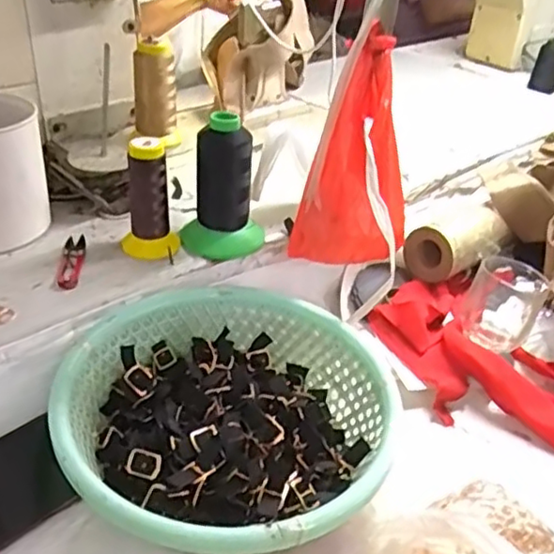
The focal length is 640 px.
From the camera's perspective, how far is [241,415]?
20.13 inches

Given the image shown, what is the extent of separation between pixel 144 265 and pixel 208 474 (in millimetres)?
259

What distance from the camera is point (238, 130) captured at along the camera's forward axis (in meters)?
0.621

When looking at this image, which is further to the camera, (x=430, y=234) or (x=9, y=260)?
(x=430, y=234)

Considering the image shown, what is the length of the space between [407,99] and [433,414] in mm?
1134

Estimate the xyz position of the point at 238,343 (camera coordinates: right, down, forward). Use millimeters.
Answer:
(-39, 65, 635)

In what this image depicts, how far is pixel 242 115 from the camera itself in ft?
3.299

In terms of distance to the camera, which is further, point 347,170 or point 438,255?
point 438,255

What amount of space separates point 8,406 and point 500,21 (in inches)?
51.24

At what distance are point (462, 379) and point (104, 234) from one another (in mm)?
408

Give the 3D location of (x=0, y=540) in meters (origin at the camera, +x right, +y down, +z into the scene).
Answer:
(-0.211, 0.201, 0.487)

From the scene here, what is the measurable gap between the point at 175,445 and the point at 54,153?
43.3 cm

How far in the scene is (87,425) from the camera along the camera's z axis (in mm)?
524

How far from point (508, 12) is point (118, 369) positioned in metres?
1.208

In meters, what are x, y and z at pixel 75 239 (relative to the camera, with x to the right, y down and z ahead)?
(-0.217, -0.040, 0.692)

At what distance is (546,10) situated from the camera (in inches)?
55.74

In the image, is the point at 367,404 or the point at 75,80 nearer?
the point at 367,404

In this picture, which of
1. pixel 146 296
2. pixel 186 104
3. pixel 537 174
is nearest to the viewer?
pixel 146 296

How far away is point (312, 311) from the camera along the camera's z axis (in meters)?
0.601

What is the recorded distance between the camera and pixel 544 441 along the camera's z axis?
23.79 inches

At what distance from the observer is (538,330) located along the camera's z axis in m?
0.713

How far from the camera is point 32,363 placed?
544mm

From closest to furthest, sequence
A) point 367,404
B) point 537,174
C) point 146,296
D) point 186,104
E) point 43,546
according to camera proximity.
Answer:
point 43,546
point 367,404
point 146,296
point 537,174
point 186,104
